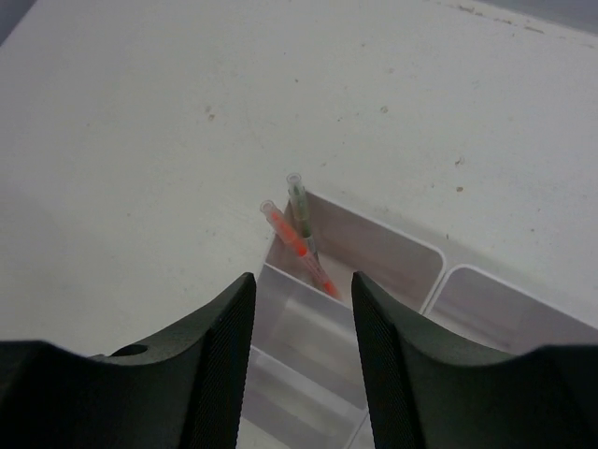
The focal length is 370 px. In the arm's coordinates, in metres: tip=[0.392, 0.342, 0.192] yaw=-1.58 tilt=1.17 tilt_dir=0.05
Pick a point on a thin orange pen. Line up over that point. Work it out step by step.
Thin orange pen: pixel (275, 217)
Where the gripper would land: (320, 294)
Gap right in the picture ≈ -0.022 m
Gap up in the picture ≈ 0.042 m
Picture right, in the arm's axes = (cos(yaw), sin(yaw)) = (cos(-1.58), sin(-1.58)) = (-0.009, -1.000)
Picture up, in the arm's axes = (-sin(yaw), cos(yaw)) = (1.000, -0.009)
Move = gap right × picture right + gap up × picture up = -0.022 × (-0.009, -1.000) + 0.042 × (1.000, -0.009) = (0.042, 0.022) m
Goal = tip + move = (0.392, 0.342) + (0.042, 0.022) = (0.434, 0.364) m
Length of the move = √(0.042² + 0.022²) = 0.047 m
Lined up before the move (within 0.02 m)? 0.047 ≥ 0.02, so no
